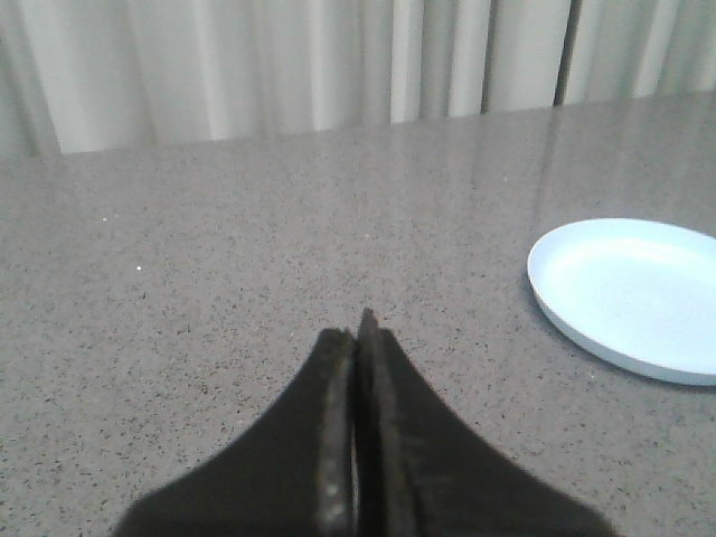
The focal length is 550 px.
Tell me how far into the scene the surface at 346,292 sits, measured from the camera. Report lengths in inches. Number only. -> 17.1
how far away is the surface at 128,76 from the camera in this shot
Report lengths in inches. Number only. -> 26.3
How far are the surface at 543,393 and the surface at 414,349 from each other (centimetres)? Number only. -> 8.6
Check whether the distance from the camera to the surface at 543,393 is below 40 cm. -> yep
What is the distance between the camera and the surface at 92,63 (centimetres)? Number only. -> 64.0
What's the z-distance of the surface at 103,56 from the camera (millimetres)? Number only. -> 643
